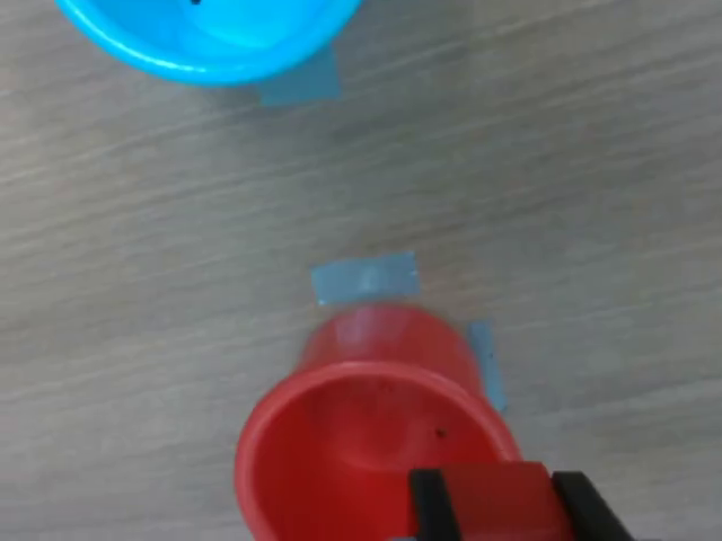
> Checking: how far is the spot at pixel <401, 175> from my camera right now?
26.7 cm.
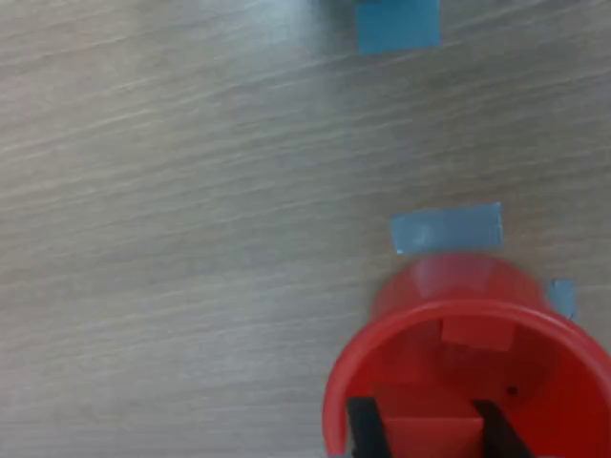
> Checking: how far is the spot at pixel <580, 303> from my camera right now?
24.0 cm.
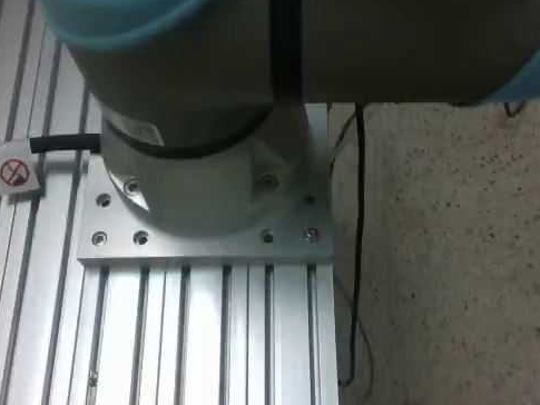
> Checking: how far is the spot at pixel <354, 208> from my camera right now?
140.5 cm.
